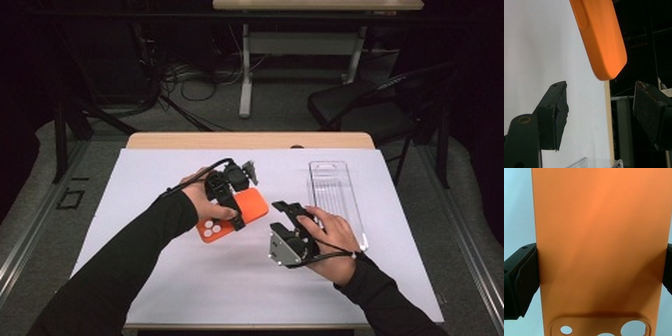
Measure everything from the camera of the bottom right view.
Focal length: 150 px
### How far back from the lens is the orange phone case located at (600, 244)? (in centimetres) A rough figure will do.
It's about 8 centimetres away.

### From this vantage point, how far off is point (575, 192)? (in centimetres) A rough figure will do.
7 centimetres, roughly.

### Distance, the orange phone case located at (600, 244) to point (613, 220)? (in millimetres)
Roughly 14 millimetres.

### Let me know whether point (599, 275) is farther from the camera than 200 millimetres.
Nope

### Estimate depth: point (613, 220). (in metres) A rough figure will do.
I'd estimate 0.08 metres.

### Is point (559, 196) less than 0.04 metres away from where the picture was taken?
Nope

